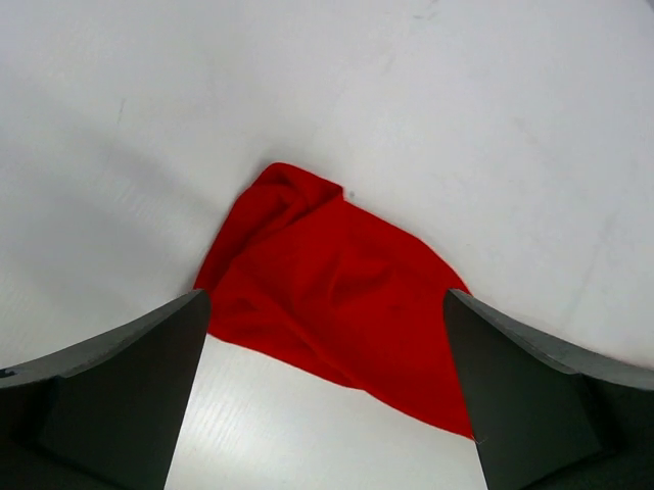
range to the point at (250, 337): 31.0 cm
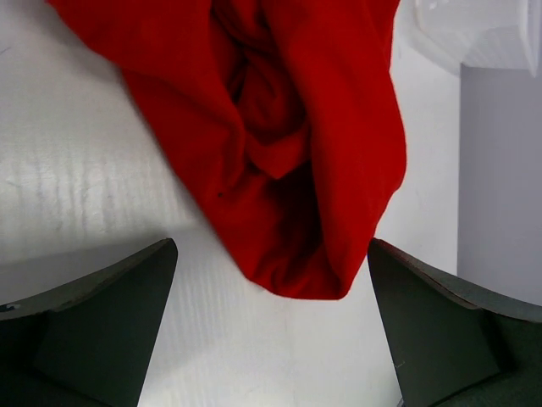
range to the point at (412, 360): 10.4 cm
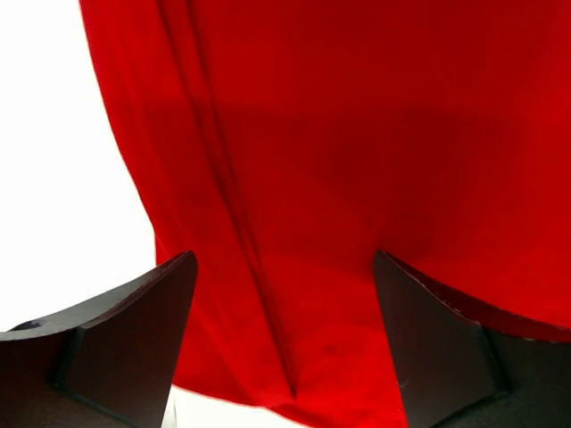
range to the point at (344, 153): 13.1 cm
